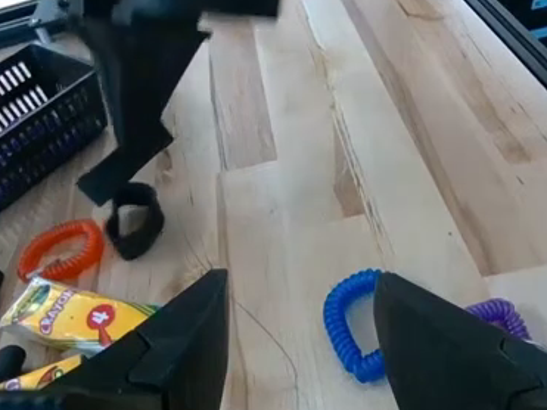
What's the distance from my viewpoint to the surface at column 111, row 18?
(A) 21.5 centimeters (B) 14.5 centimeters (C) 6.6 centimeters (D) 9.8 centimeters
(A)

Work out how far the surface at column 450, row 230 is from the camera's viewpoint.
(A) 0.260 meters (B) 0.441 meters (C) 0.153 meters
(A)

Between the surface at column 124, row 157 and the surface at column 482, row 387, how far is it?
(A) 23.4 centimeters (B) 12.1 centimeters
(A)

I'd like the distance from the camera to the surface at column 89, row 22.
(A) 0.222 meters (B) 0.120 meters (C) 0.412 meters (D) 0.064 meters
(A)

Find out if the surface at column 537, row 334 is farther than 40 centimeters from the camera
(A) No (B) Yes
(A)

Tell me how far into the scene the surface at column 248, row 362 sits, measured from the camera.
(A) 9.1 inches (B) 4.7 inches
(A)

